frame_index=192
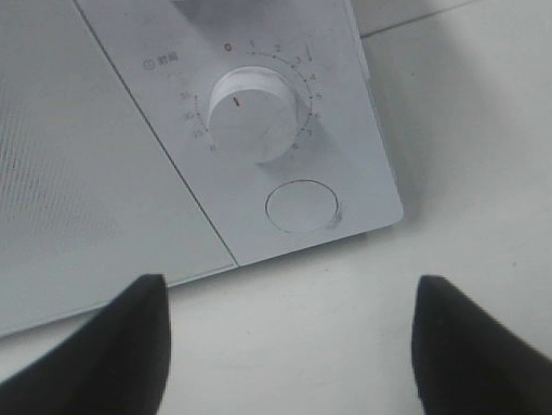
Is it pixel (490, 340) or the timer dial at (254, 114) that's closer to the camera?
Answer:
pixel (490, 340)
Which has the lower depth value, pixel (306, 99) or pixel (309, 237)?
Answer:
pixel (306, 99)
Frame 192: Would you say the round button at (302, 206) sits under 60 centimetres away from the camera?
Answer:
yes
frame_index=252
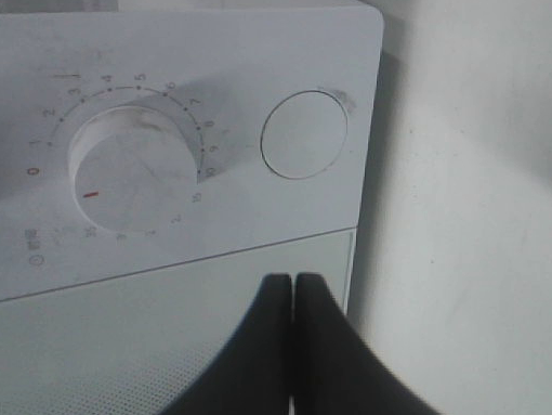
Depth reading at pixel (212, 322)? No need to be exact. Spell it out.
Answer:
twenty-three centimetres
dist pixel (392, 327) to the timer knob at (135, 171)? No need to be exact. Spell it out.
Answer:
fifteen centimetres
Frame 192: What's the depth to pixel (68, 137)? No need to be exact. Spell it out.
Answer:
twenty-four centimetres
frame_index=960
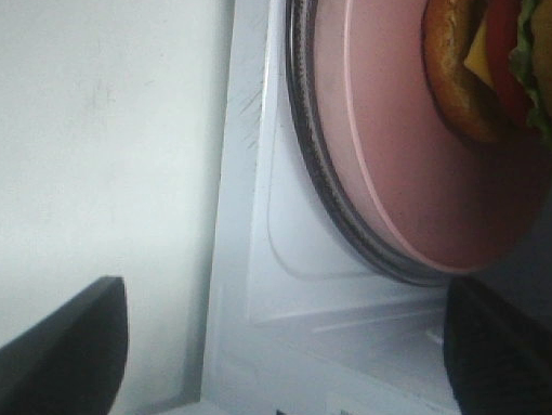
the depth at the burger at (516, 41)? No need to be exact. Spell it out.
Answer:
twenty-three centimetres
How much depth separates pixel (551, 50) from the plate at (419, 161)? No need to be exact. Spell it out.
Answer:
five centimetres
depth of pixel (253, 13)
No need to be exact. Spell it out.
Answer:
twenty-four centimetres
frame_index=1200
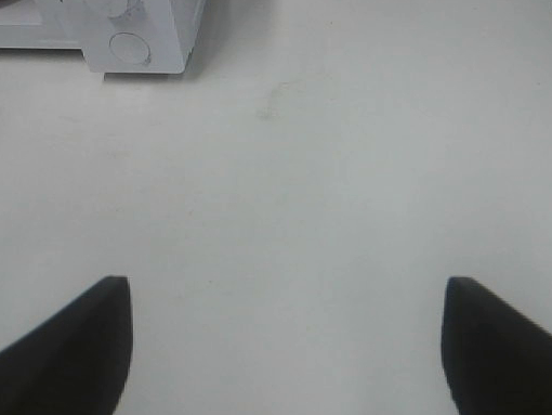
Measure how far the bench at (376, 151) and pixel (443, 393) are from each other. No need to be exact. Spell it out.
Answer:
twenty-one centimetres
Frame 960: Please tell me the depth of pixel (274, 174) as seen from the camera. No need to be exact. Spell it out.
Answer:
twenty-four centimetres
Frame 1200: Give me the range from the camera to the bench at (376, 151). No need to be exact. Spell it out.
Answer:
forty-seven centimetres
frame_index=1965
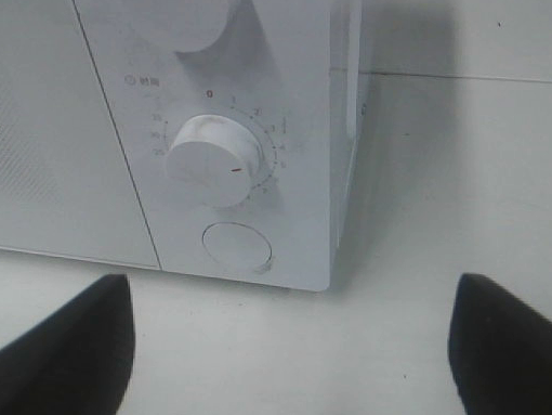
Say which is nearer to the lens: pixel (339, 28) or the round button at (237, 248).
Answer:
pixel (339, 28)
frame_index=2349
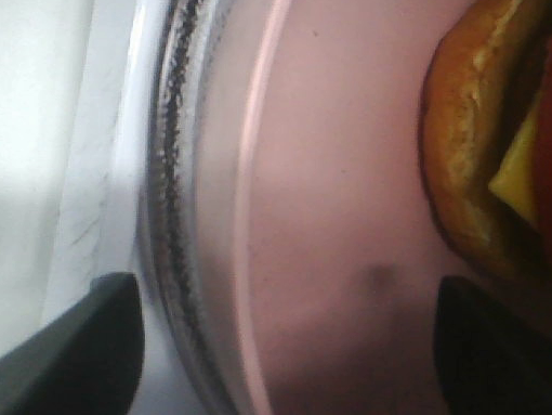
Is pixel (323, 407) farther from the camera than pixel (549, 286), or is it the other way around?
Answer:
pixel (549, 286)
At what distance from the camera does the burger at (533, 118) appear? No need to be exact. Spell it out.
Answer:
fourteen centimetres
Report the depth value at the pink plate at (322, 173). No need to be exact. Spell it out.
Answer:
fifteen centimetres
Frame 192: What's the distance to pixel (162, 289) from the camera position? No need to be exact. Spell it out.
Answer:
twelve centimetres
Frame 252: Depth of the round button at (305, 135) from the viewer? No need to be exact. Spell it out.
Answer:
twenty centimetres
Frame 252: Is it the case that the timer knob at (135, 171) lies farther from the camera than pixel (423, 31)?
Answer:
no
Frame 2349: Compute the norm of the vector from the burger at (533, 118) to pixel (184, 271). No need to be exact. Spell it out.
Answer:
nine centimetres
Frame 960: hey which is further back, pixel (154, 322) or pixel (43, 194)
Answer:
pixel (154, 322)
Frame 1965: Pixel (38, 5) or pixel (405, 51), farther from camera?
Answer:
pixel (405, 51)
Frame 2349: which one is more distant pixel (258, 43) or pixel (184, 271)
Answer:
pixel (184, 271)
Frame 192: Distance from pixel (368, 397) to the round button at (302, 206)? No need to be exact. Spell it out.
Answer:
nine centimetres
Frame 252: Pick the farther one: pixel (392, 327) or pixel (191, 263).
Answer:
pixel (392, 327)
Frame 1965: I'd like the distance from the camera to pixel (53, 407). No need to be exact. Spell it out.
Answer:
nine centimetres
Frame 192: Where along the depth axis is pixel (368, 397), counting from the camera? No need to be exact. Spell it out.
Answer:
twenty-four centimetres
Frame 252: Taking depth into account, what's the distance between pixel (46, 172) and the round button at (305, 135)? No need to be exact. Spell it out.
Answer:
nine centimetres
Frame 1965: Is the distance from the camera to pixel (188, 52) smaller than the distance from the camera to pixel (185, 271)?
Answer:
yes
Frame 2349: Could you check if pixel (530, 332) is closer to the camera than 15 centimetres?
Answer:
yes
